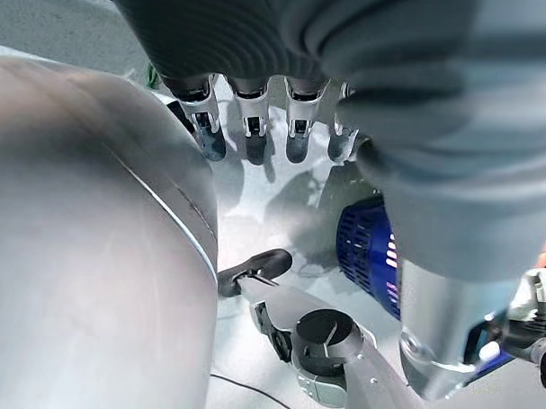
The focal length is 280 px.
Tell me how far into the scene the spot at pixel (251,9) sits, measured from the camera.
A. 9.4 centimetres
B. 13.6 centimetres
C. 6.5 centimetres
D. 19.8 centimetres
C
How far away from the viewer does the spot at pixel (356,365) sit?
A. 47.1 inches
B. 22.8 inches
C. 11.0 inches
C
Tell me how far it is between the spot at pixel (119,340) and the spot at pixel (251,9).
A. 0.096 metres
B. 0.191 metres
A
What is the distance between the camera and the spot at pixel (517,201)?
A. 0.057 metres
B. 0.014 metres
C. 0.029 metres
A
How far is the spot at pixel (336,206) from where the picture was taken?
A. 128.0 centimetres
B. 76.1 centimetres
B
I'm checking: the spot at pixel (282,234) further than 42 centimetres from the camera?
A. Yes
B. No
A
